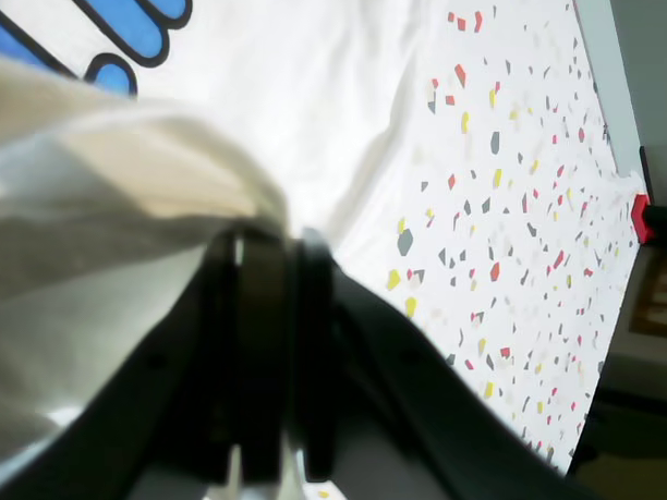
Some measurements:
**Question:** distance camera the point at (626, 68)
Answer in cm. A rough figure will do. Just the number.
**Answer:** 55

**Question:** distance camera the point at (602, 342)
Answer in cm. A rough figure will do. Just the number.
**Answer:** 59

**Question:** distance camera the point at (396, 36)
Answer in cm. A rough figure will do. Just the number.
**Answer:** 30

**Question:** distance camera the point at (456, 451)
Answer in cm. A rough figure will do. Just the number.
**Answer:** 7

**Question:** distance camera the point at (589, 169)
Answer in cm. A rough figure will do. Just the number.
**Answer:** 52

